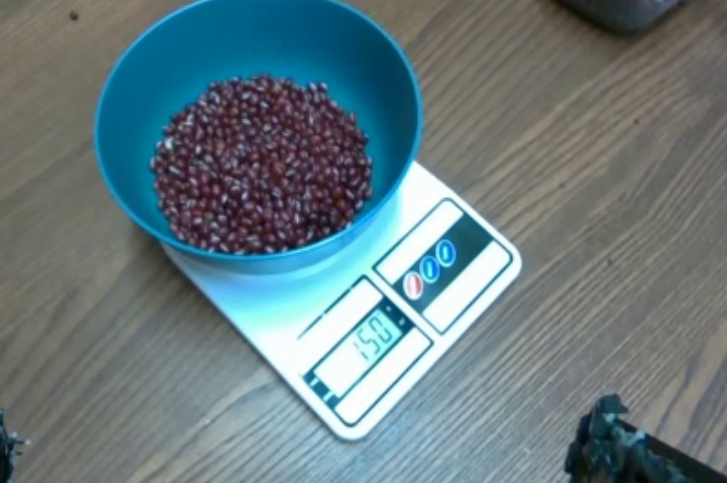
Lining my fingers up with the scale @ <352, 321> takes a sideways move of 1.2 in to the right.
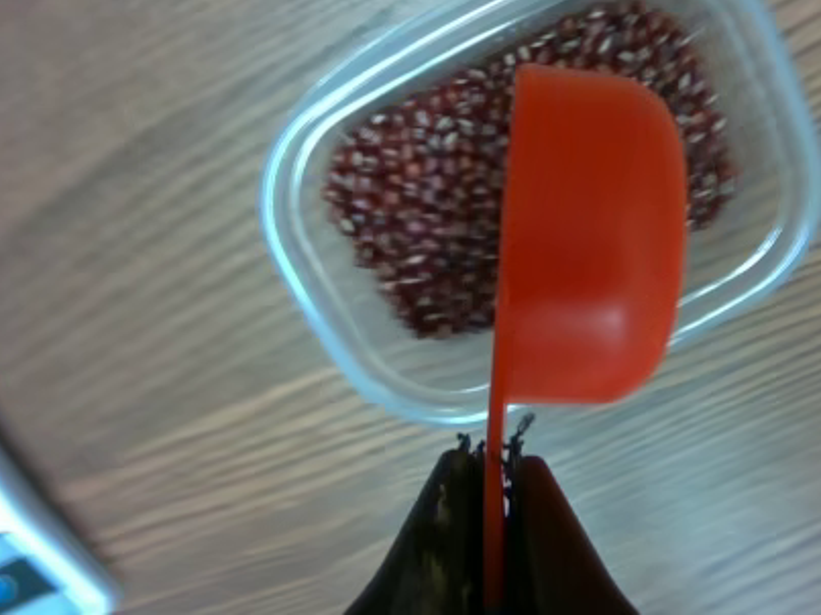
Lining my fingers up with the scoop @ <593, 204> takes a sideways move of 0.5 in to the right.
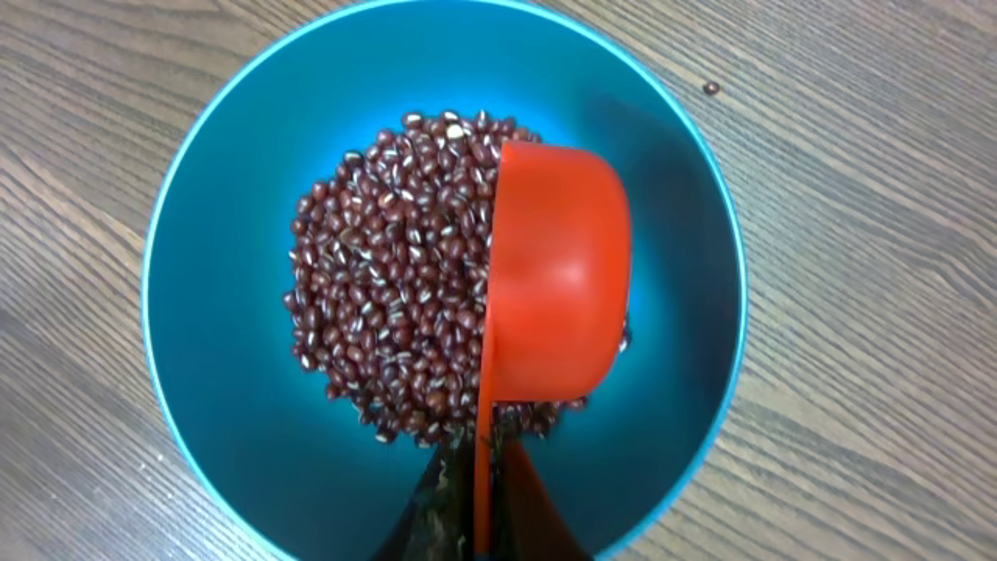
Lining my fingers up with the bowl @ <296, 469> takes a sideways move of 2.6 in to the left.
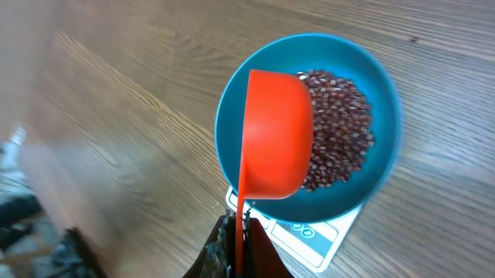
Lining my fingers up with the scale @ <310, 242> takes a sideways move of 2.9 in to the right.
